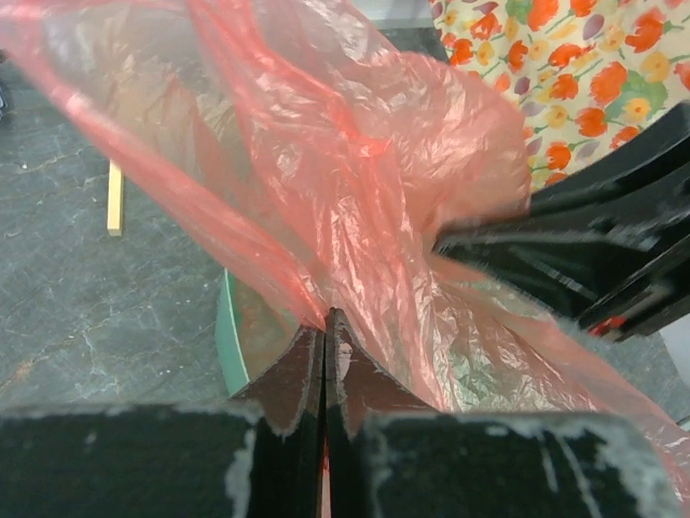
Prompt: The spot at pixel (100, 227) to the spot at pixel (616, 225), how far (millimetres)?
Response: About 491 mm.

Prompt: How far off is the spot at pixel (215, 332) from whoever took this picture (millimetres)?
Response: About 511 mm.

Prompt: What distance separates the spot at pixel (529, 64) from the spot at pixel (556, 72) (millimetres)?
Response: About 39 mm.

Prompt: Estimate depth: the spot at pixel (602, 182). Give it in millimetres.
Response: About 207 mm.

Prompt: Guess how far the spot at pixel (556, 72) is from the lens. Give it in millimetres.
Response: About 541 mm.

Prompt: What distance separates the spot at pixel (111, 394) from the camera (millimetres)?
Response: About 461 mm.

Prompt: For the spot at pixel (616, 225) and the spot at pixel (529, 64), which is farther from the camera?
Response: The spot at pixel (529, 64).

